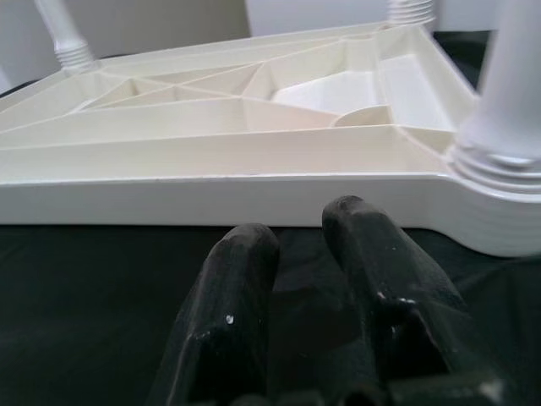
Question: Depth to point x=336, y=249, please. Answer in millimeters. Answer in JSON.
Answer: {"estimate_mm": 86}

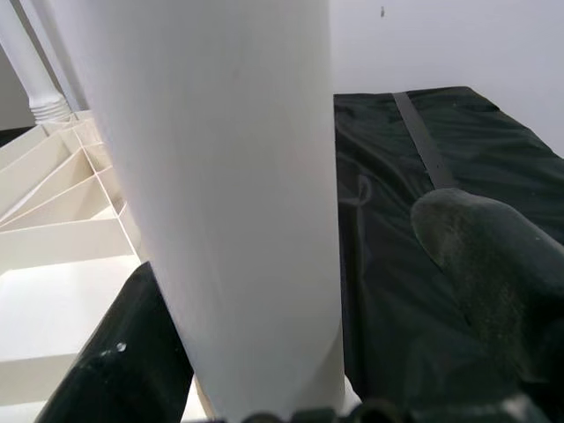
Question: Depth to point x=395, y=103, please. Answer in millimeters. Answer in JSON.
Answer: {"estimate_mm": 544}

